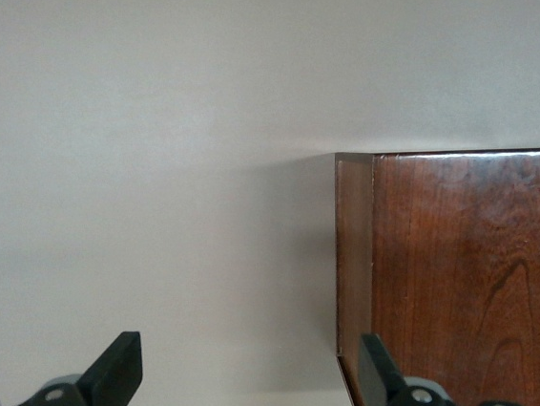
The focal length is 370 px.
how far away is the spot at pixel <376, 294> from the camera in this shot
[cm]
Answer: 38.4 cm
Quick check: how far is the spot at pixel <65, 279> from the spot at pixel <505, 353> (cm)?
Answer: 62.9 cm
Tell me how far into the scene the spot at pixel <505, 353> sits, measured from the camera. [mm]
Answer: 396 mm
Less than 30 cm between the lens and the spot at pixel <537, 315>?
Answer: no
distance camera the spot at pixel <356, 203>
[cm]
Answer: 43.9 cm
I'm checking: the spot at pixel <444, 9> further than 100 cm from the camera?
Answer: no
